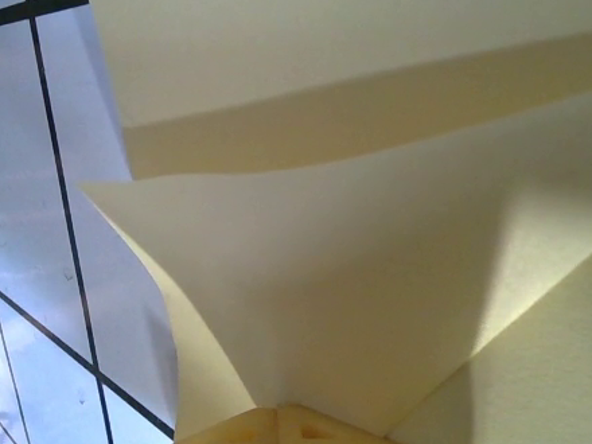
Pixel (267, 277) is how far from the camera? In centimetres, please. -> Roughly 8.6 cm
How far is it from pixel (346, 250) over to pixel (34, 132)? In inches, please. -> Roughly 4.2 in
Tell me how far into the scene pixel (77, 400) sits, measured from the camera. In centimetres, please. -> Roughly 17.3 cm
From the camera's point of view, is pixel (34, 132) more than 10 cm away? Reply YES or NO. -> YES
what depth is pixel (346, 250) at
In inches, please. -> Roughly 2.9 in
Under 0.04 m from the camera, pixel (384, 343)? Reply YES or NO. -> NO
